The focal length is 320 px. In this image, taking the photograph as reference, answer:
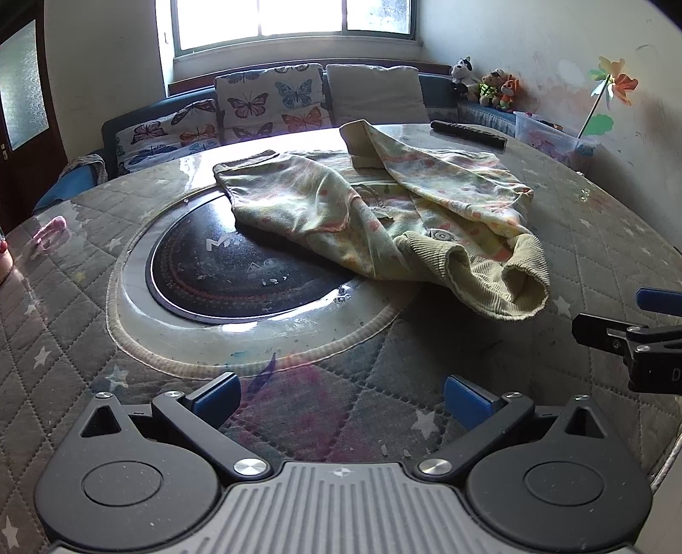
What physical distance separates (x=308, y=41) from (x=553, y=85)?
1832 mm

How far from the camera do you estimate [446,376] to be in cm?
17.9

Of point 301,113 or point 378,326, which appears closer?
point 378,326

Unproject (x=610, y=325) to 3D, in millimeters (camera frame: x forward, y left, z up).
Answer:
(128, -147, -14)

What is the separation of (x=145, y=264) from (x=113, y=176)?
1589 millimetres

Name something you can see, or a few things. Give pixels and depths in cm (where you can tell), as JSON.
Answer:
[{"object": "dark inset hotplate", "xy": [239, 272], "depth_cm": 25.5}, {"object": "crumpled yellow-green printed garment", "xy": [383, 213]}]

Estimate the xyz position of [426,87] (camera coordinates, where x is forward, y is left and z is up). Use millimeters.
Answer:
(1708, -550, 1411)

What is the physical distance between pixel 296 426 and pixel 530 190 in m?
0.376

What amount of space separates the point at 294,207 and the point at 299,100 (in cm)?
158.1

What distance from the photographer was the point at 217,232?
0.997 feet

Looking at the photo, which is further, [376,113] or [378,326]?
[376,113]

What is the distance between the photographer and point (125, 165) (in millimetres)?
1260

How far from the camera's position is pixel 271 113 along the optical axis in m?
1.480

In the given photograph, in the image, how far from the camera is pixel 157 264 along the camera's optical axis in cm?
26.9

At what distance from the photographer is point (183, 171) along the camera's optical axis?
0.444 meters

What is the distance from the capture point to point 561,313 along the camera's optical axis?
0.691 ft

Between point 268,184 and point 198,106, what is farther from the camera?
point 198,106

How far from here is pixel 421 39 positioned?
2089 mm
